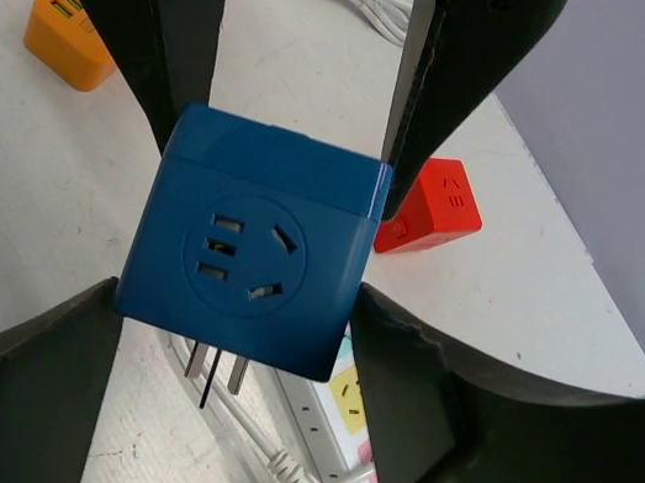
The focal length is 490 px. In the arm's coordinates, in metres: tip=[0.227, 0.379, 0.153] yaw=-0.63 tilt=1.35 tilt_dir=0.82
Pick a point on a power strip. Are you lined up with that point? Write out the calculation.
Power strip: pixel (326, 409)
Where the gripper would land, going straight down: (234, 292)
Offset right in the picture ~ 0.117 m
Offset up in the picture ~ -0.020 m
Picture right, in the arm's axes = (cos(yaw), sin(yaw)) = (cos(-0.63), sin(-0.63)) = (0.808, -0.589)
Picture up, in the arm's axes = (-sin(yaw), cos(yaw)) = (0.589, 0.808)
Move = offset right * picture right + offset up * picture up = 0.117 * (0.808, -0.589) + (-0.020) * (0.589, 0.808) = (0.083, -0.085) m
New position = tip + move = (0.227, 0.379) + (0.083, -0.085) = (0.310, 0.294) m
Length of the move = sqrt(0.083**2 + (-0.085)**2) = 0.119 m
Lined up (within 0.02 m)? 0.119 >= 0.02, so no
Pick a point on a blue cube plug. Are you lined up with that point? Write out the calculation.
Blue cube plug: pixel (260, 219)
Where the gripper would land, going straight down: (234, 292)
Offset right in the picture ~ -0.011 m (measured parallel to the ground, though from here the point appears right of the landing spot)
Offset up in the picture ~ 0.007 m
Picture right, in the arm's axes = (cos(yaw), sin(yaw)) = (cos(-0.63), sin(-0.63)) = (0.808, -0.589)
Picture up, in the arm's axes = (-sin(yaw), cos(yaw)) = (0.589, 0.808)
Move = offset right * picture right + offset up * picture up = -0.011 * (0.808, -0.589) + 0.007 * (0.589, 0.808) = (-0.005, 0.012) m
New position = tip + move = (0.227, 0.379) + (-0.005, 0.012) = (0.222, 0.391) m
Length of the move = sqrt((-0.005)**2 + 0.012**2) = 0.013 m
Lined up (within 0.02 m)? 0.013 < 0.02, so yes
